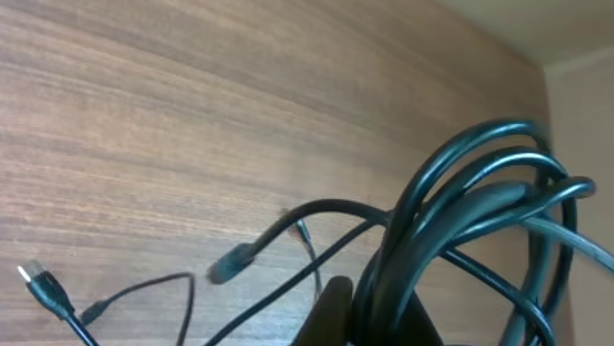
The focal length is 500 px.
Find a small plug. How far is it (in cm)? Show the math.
Position in the image: (43, 287)
Edges: (21, 264), (73, 316)
Apparent size = √((73 - 21)² + (316 - 264)²) = 74 px
Actual size ≈ 5.1 cm
Distance from the camera = focal length × actual size / apparent size = 500 × 5.1 / 74 = 34.5 cm
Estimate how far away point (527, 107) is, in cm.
91.1
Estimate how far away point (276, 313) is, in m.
0.46
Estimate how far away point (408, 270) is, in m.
0.08
